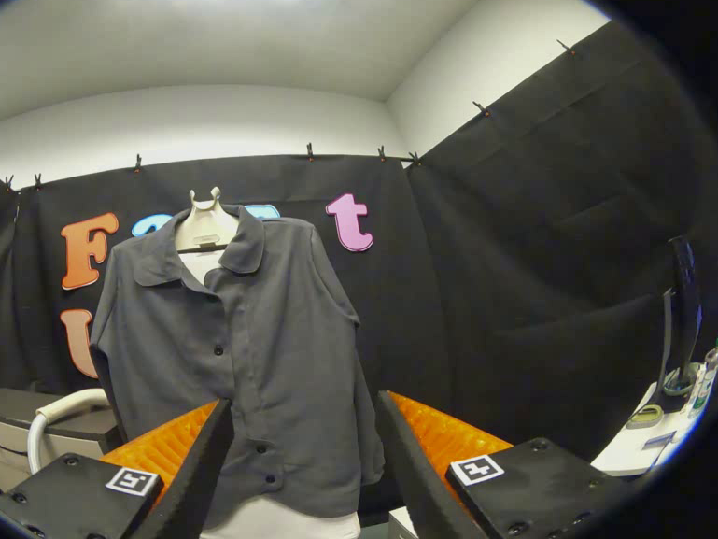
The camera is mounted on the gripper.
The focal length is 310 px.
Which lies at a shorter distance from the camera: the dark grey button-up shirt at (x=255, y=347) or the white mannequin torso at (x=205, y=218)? the dark grey button-up shirt
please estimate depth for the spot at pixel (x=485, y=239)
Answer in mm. 1247 millimetres
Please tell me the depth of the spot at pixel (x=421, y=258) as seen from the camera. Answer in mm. 1401 millimetres
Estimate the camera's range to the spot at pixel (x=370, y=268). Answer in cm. 135 centimetres
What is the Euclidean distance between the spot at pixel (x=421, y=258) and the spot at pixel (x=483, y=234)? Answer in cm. 32 centimetres
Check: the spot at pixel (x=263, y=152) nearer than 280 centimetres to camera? yes
